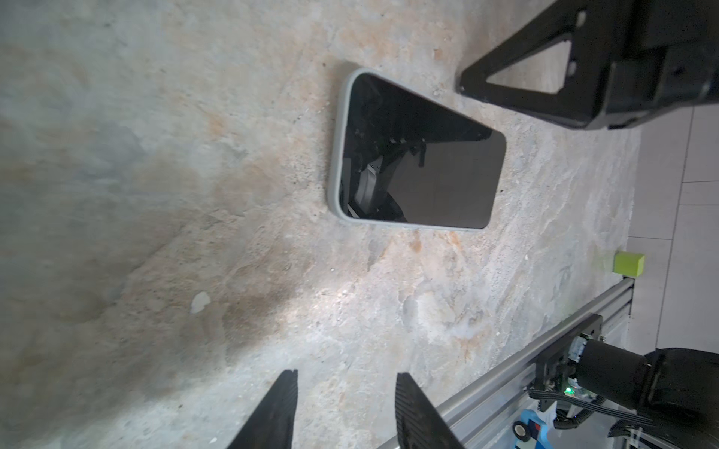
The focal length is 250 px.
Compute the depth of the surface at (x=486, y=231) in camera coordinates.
8.9 in

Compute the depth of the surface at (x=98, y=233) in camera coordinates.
3.7 in

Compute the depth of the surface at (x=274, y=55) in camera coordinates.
4.7 in

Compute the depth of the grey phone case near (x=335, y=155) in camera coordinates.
5.4 in

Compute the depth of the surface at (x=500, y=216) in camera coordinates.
9.3 in

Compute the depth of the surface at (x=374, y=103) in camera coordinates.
5.5 in

